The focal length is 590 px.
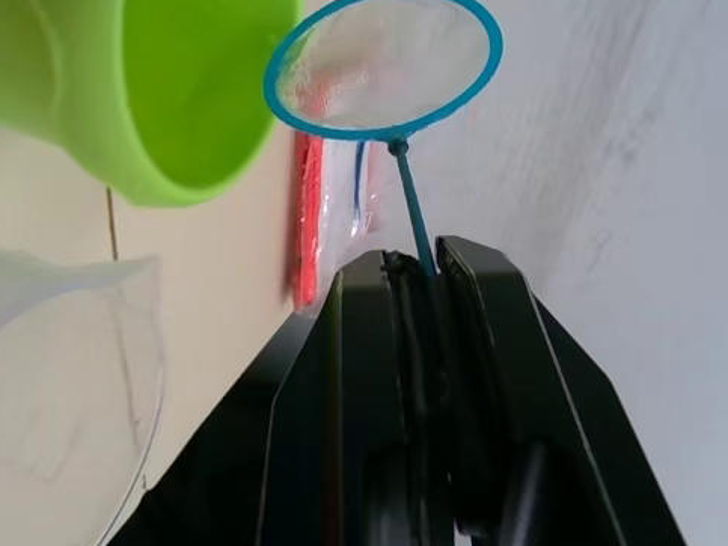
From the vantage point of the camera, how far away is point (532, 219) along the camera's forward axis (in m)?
0.695

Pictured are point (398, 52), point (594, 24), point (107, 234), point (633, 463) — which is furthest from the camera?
point (594, 24)

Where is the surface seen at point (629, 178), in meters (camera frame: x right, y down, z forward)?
(0.289, -0.103, 0.641)

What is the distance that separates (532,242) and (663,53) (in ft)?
0.788

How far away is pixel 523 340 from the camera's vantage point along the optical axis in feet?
0.215

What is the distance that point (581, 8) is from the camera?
23.43 inches

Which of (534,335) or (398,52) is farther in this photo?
(398,52)

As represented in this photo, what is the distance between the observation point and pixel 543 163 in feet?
2.198

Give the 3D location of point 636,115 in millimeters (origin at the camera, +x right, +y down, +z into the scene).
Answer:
(286, -165, 614)

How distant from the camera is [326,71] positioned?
0.632 ft

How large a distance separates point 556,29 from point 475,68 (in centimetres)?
50.7

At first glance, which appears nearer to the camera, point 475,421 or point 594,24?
point 475,421

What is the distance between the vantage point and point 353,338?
2.65 inches

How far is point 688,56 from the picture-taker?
1.893 ft

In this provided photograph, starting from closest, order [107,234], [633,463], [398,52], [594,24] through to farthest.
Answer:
[633,463] < [398,52] < [107,234] < [594,24]

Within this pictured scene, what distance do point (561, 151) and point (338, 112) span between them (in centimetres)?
53.3

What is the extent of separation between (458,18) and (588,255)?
557 mm

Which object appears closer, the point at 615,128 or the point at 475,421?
the point at 475,421

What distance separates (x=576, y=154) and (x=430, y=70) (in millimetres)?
525

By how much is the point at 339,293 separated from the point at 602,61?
627mm

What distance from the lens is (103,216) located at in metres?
0.285

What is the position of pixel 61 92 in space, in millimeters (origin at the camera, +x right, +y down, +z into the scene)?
(-80, -48, 156)

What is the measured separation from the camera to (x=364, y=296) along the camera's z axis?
2.91 inches
